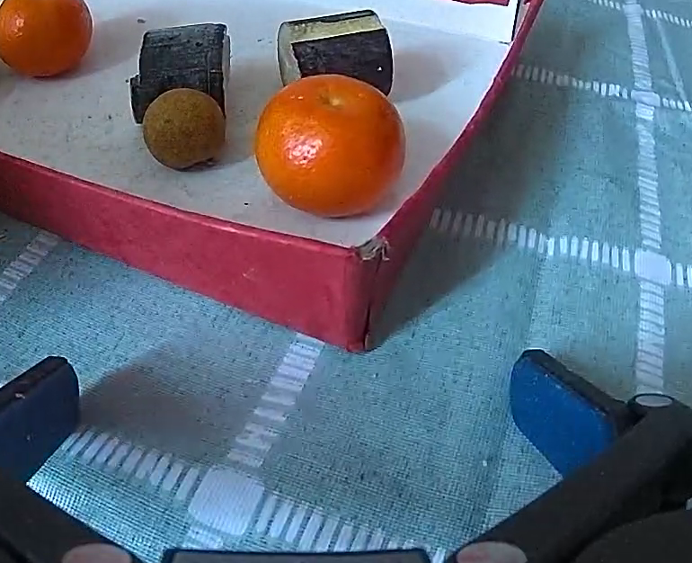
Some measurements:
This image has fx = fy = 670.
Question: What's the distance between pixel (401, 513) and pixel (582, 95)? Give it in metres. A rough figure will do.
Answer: Between pixel (401, 513) and pixel (582, 95), the distance is 0.19 m.

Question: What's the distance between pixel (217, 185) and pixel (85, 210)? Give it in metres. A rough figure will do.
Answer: From pixel (217, 185) to pixel (85, 210) it is 0.05 m.

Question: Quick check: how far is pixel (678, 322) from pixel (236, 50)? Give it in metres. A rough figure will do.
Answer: Pixel (678, 322) and pixel (236, 50) are 0.21 m apart.

